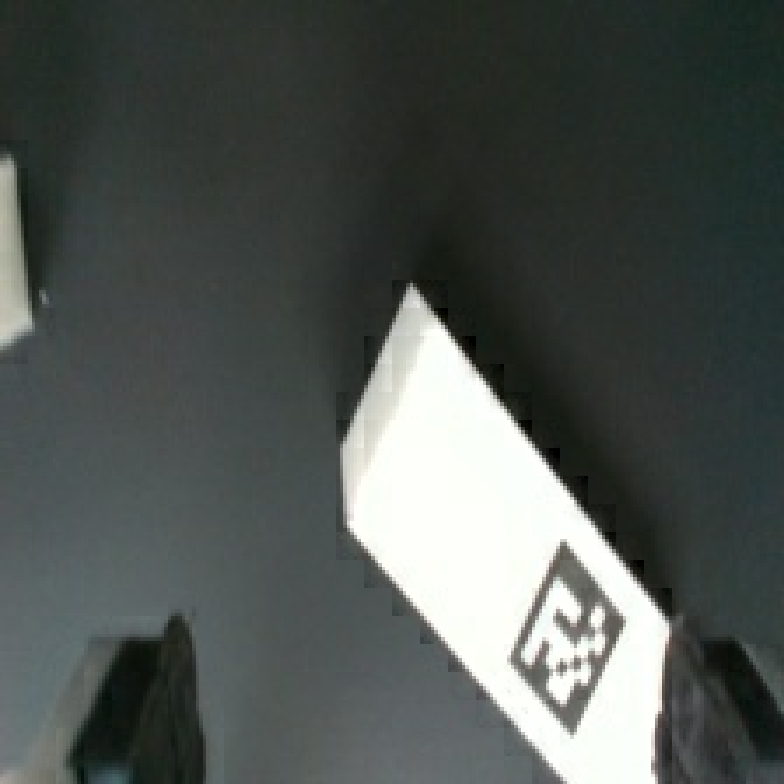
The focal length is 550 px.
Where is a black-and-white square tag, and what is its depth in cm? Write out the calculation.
Pixel: (568, 642)
Opposite edges: (526, 619), (609, 657)
Span in pixels = √((609 - 526)² + (657 - 619)²) = 91 px
Actual span ≈ 2.0 cm
Depth = focal length · actual span / span in pixels = 550 · 2.0 / 91 = 12.1 cm
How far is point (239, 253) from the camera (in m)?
0.133
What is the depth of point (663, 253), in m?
0.147
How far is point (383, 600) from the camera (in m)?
0.149
